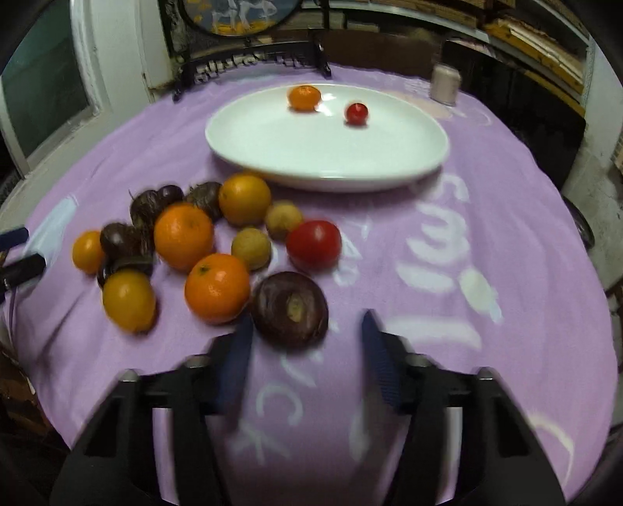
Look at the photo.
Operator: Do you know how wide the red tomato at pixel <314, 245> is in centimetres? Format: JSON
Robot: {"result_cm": 3.1}
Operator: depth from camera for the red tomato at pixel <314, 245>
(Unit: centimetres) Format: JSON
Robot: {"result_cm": 12.9}
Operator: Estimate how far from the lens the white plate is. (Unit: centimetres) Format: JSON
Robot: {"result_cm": 22.1}
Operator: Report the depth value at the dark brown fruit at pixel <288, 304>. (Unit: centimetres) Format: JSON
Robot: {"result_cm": 10.6}
